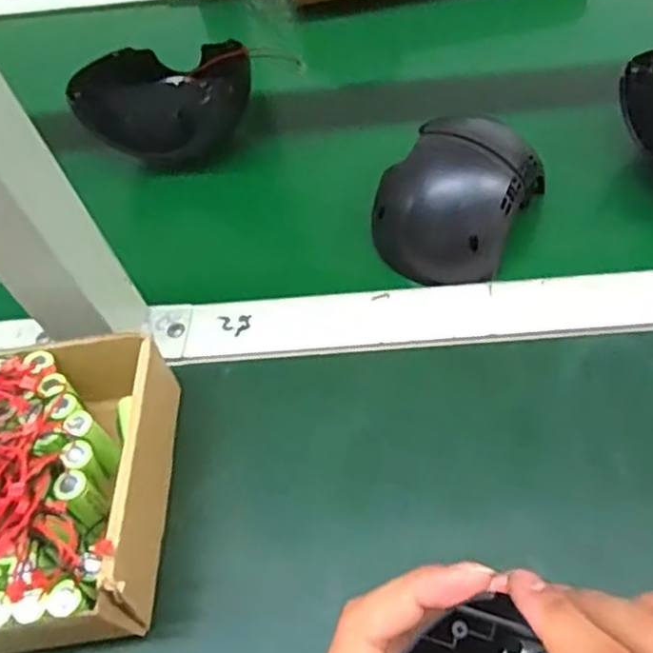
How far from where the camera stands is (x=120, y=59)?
536 millimetres

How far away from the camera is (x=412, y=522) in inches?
13.75

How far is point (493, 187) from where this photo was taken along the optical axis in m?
0.410

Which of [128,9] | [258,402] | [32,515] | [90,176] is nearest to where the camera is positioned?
[32,515]

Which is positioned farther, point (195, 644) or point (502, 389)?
point (502, 389)

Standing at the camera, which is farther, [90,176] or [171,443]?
[90,176]

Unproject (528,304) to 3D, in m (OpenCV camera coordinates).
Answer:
(0.124, -0.014, 0.410)

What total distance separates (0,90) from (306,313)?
204 mm

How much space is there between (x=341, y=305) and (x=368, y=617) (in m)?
0.226

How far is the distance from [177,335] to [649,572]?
29.5cm

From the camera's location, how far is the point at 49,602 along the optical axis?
308 mm

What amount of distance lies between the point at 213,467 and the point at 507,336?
0.597 ft

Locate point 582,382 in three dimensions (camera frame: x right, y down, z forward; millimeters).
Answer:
(144, 31, 377)

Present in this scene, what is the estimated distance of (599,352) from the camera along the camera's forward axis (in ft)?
1.258

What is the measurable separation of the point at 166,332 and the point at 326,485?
150 millimetres

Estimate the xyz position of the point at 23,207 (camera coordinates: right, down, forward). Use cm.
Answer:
(-14.4, -5.8, 34.6)

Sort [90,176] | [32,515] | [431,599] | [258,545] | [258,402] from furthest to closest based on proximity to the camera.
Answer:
1. [90,176]
2. [258,402]
3. [258,545]
4. [32,515]
5. [431,599]

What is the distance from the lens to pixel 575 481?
1.139 feet

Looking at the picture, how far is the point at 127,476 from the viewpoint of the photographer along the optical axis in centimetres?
33.2

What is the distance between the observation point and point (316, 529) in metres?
0.356

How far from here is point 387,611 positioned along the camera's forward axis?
238 millimetres

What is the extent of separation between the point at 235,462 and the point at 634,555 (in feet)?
0.679

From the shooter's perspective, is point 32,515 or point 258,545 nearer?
point 32,515
